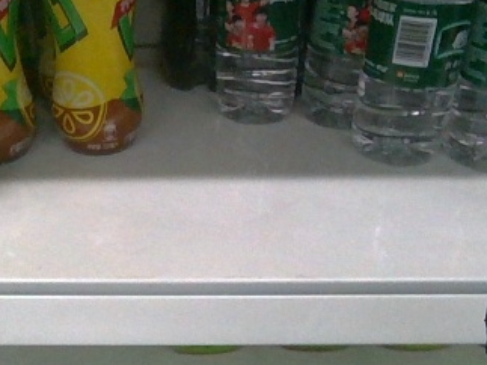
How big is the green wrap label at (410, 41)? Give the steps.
True span ~ 5.9 cm
Edges: (369, 37), (463, 48)
Apparent span = sqrt((463 - 369)**2 + (48 - 37)**2) = 95 px
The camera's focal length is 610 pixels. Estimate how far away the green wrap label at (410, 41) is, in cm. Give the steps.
Distance from the camera = focal length * true span / apparent span = 610 * 5.9 / 95 = 37.9 cm
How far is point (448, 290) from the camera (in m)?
0.328
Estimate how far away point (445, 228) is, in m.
0.367
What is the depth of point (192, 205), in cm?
38.8
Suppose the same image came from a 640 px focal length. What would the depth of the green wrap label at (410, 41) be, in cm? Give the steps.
Distance from the camera = focal length * true span / apparent span = 640 * 5.9 / 95 = 39.7 cm
